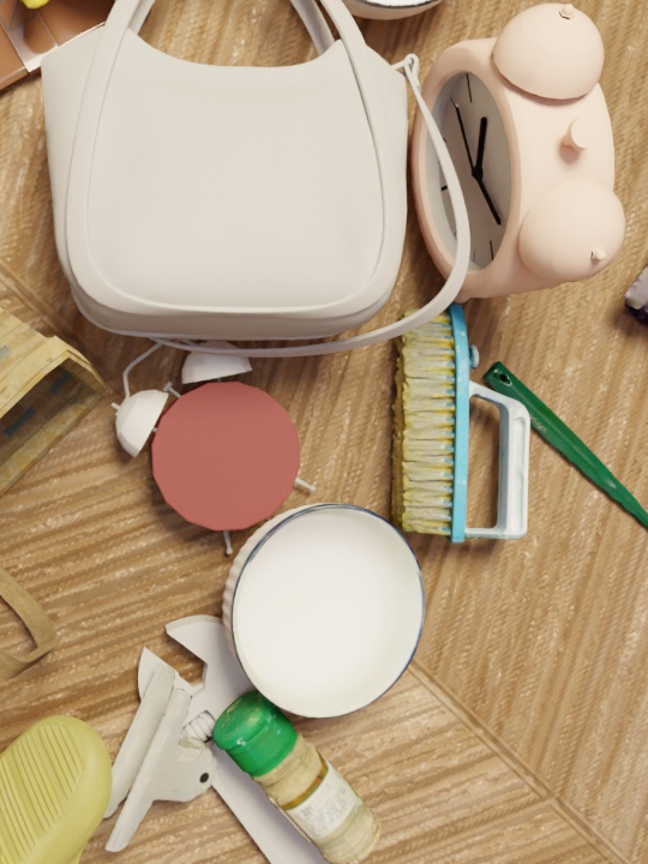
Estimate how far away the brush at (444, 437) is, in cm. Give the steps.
Edges: (459, 305), (455, 543)
Physical size parallel to the image plane ≈ 13.8 cm
Apparent size = √((459 − 455)² + (543 − 305)²) = 238 px
Focal length ≈ 1100 px
Depth = focal length × physical size ÷ apparent size = 1100 × 13.8 ÷ 238 = 63.8 cm
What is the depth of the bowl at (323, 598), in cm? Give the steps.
Edges: (323, 503), (323, 718)
Physical size parallel to the image plane ≈ 12.2 cm
Apparent size = 718 − 503 = 215 px
Depth = focal length × physical size ÷ apparent size = 1100 × 12.2 ÷ 215 = 62.4 cm
